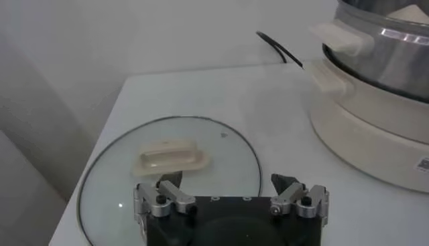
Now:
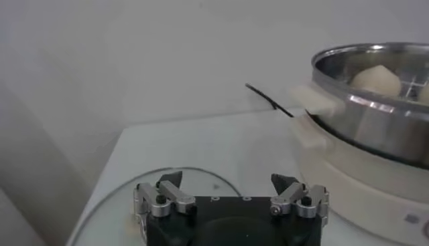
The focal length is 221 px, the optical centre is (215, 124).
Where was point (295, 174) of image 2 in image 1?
[305, 125]
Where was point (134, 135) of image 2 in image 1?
[137, 85]
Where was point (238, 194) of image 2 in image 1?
[246, 143]
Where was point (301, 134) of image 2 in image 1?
[318, 78]
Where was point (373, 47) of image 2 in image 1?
out of view
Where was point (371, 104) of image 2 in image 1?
[405, 37]
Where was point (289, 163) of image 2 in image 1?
[300, 115]
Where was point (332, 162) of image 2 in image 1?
[350, 108]
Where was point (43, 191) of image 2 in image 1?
[48, 143]
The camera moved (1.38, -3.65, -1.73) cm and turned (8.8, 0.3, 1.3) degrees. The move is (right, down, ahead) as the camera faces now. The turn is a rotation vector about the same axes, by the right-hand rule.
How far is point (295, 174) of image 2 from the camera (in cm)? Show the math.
Same point in image 1: (305, 125)
Lens distortion: small
Without the rotation = (305, 125) rotated by (-8.8, -0.3, -1.3) degrees = (305, 157)
Shift in y = 157 - 174 = -17 px
Pixels from centre = 157 - 124 = 33 px
Depth = (focal length * move down - pixels from centre * move ahead) / shift = (221 * (-3.65) - 33 * (-1.73)) / (-17) = (-806.65 - (-57.09)) / (-17) = -749.56 / (-17) = 44.1 cm
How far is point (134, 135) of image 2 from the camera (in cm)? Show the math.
Same point in image 1: (137, 85)
Lens distortion: small
Without the rotation = (137, 85) rotated by (-8.8, -0.3, -1.3) degrees = (136, 121)
Shift in y = 121 - 135 = -14 px
Pixels from centre = 121 - 124 = -3 px
Depth = (focal length * move down - pixels from centre * move ahead) / shift = (221 * (-3.65) - (-3) * (-1.73)) / (-14) = (-806.65 - 5.19) / (-14) = -811.84 / (-14) = 58.0 cm
